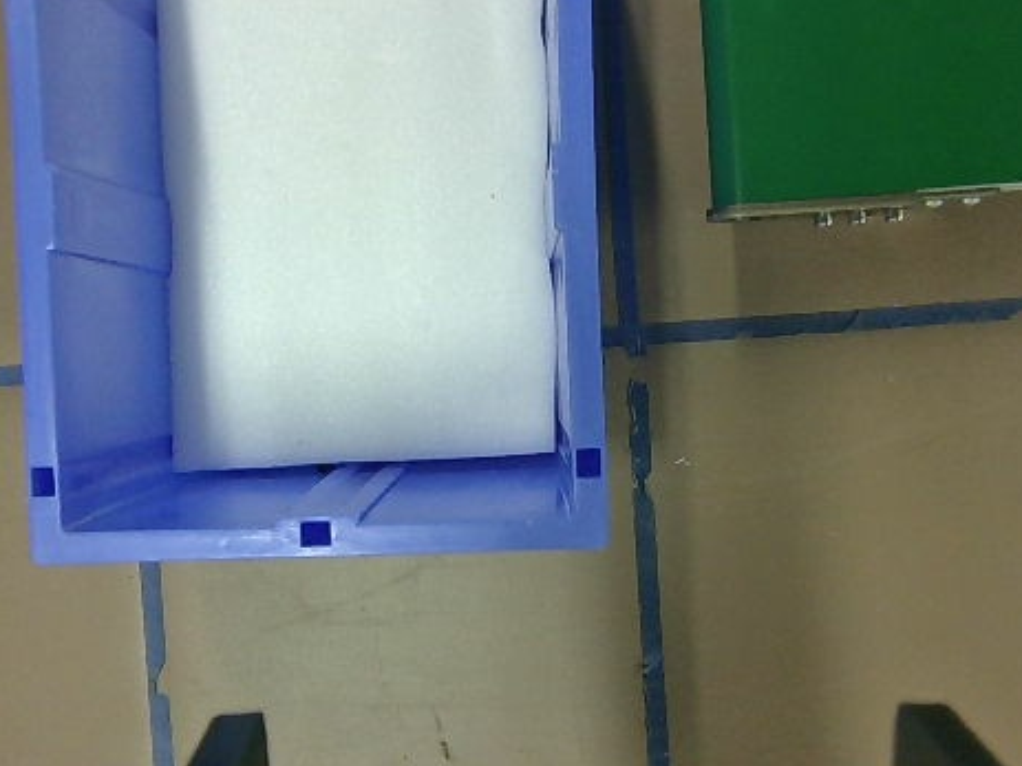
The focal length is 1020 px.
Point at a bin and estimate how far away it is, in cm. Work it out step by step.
Pixel: (113, 502)
Endpoints: (15, 201), (595, 183)
Apparent size = sqrt((595 - 15)^2 + (201 - 183)^2) = 580 px
Physical size: about 20.2 cm
Distance from the camera = focal length * physical size / apparent size = 1020 * 20.2 / 580 = 35.5 cm
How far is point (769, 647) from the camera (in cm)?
48.2
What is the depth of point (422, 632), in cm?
48.9
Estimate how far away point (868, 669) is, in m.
0.481
